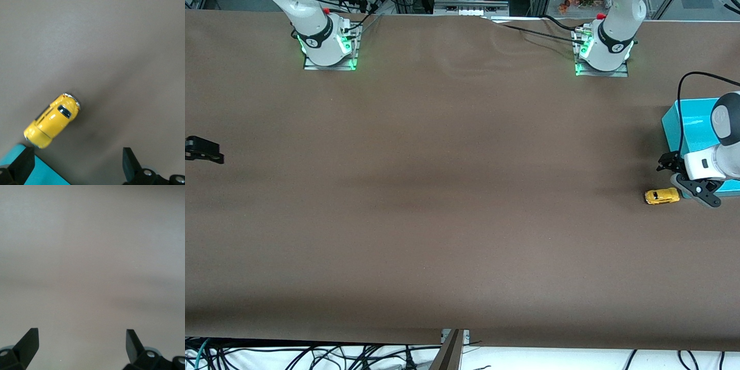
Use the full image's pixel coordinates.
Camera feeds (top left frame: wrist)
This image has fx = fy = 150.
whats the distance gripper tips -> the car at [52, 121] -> 8.7 centimetres
